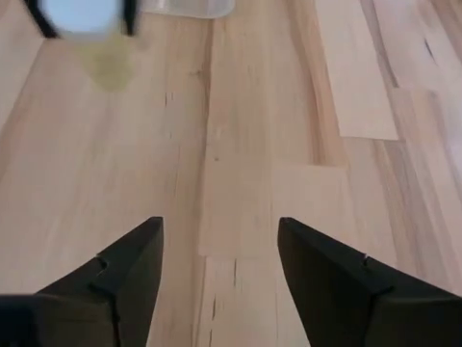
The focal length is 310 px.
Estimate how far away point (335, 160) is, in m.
0.206
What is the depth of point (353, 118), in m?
0.224
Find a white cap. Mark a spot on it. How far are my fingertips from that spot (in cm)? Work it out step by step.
Where the fingertips would meet: pixel (225, 229), depth ≈ 10.9 cm
White cap: pixel (83, 19), depth ≈ 10.3 cm
Forward = object depth − fingertip depth = 10.3 − 10.9 = -0.6 cm
Right of the fingertips ≈ -4.8 cm
Down from the fingertips ≈ -7.0 cm
Total distance = √(forward² + right² + down²) = √((-0.6)² + (-4.8)² + (-7.0)²) = 8.5 cm
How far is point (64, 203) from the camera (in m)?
0.185
